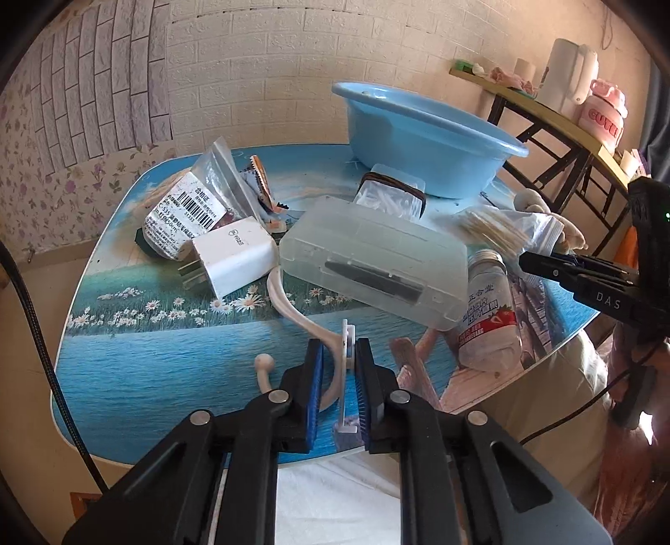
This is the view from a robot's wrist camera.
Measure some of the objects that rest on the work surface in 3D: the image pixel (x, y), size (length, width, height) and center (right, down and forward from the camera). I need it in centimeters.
white power adapter: [233, 255]; [4.3, 3.6, 2.6]; [-6.0, -0.7, 14.8] cm
small clear plastic box: [398, 266]; [10.7, 5.6, 3.1]; [2.6, -0.6, 15.7] cm

